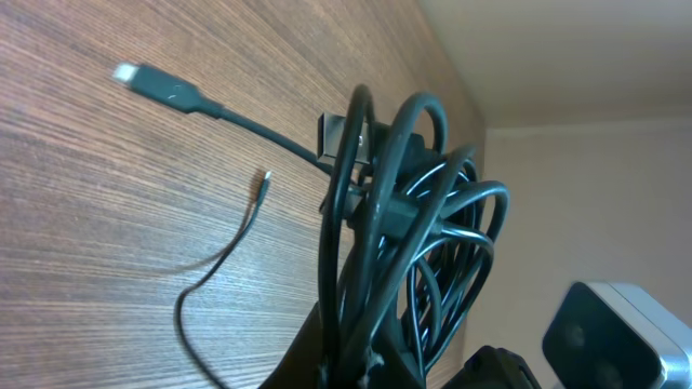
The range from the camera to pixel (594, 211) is 737 millimeters.
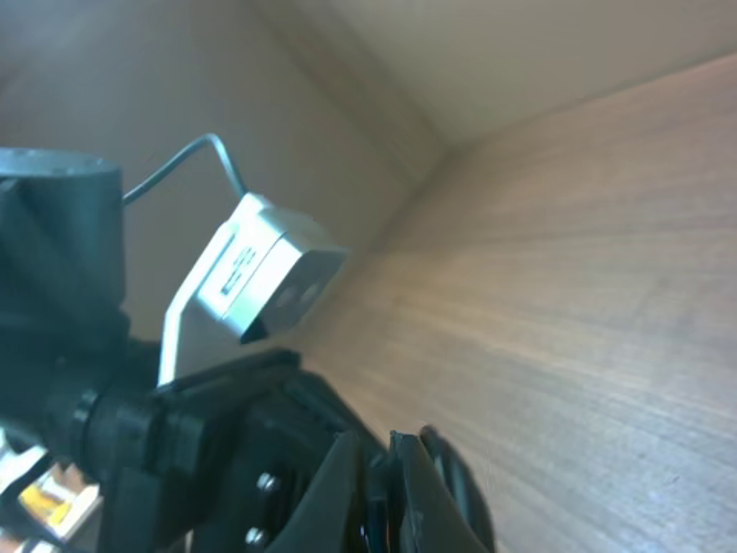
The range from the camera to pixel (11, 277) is 191 millimeters.
